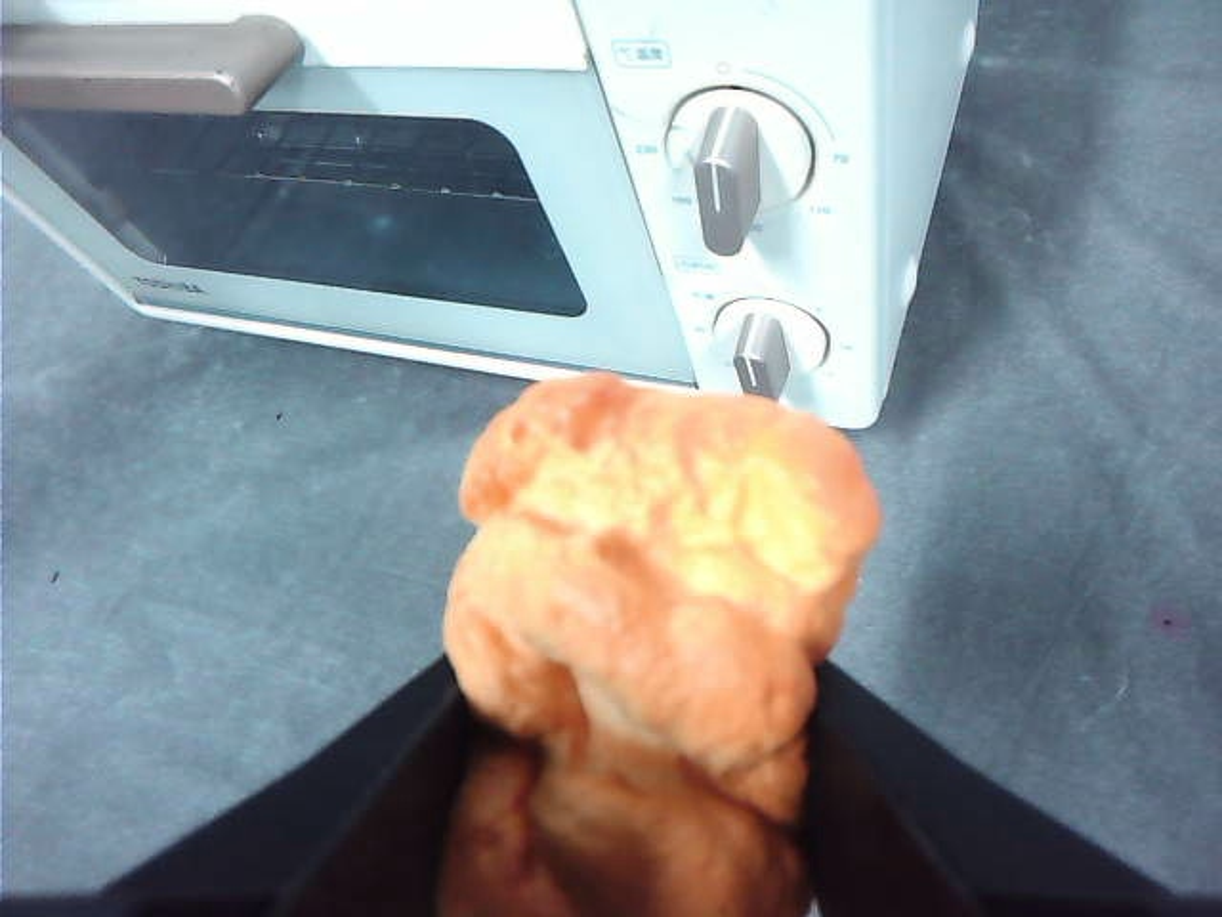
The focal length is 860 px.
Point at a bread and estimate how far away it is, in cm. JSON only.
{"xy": [659, 554], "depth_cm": 9.3}
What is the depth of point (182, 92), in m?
0.217
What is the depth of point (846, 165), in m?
0.202
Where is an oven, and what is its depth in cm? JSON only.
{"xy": [764, 213], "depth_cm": 22.3}
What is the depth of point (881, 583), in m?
0.305
